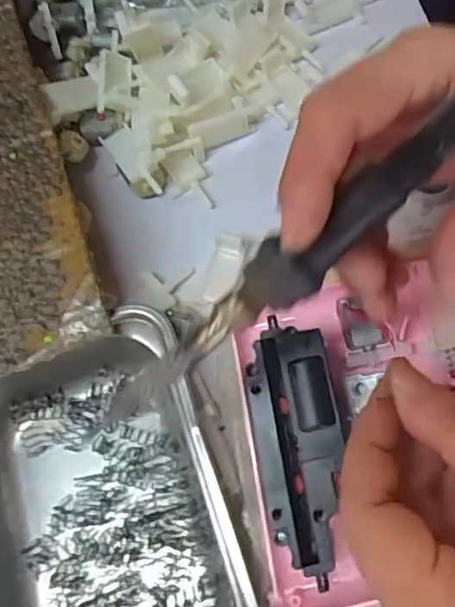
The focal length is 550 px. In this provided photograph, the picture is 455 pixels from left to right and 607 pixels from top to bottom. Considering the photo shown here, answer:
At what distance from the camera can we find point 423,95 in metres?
0.156

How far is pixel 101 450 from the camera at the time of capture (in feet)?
0.983

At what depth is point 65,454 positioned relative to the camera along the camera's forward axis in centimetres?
30.1

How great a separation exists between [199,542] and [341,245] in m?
0.178

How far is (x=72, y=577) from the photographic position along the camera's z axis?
282 millimetres

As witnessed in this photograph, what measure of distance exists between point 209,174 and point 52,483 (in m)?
0.178

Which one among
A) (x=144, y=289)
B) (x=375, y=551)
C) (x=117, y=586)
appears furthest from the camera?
(x=144, y=289)

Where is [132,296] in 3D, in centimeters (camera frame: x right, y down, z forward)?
(-4.8, -0.7, 31.4)

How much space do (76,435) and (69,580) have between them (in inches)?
2.44

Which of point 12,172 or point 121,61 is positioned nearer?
point 12,172

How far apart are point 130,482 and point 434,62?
23.5 centimetres

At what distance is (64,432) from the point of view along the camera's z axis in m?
0.304

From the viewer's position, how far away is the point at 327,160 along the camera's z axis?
148 mm

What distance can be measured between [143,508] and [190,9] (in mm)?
301

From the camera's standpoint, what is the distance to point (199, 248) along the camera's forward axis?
325 millimetres

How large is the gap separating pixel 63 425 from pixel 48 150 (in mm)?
137

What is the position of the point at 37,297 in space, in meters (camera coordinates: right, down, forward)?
(-0.083, -0.005, 0.274)

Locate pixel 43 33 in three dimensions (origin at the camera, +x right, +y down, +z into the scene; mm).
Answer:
(-108, -165, 340)

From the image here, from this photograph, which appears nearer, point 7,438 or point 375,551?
point 375,551

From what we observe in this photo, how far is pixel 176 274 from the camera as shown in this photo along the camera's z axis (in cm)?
32.5

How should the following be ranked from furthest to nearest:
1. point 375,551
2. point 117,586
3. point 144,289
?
point 144,289 → point 117,586 → point 375,551

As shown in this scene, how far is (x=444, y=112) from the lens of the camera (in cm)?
15.6

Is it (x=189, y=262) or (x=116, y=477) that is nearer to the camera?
(x=116, y=477)
